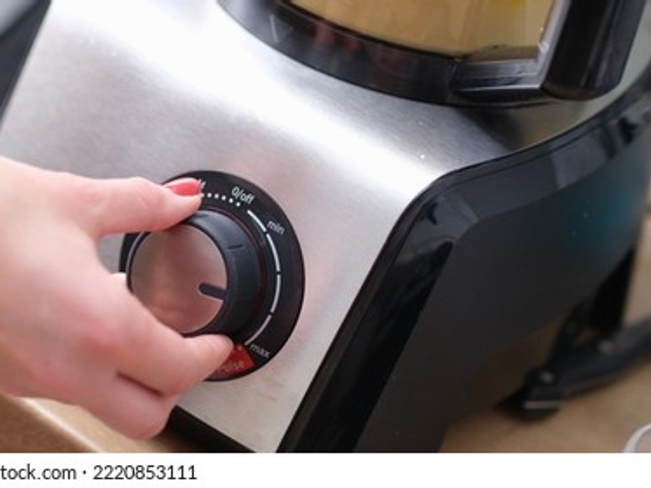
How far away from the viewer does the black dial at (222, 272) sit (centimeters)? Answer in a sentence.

I'd say 72.8 cm.

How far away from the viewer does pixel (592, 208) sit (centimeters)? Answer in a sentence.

I'd say 77.2 cm.

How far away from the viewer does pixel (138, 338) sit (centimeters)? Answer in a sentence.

I'd say 65.7 cm.

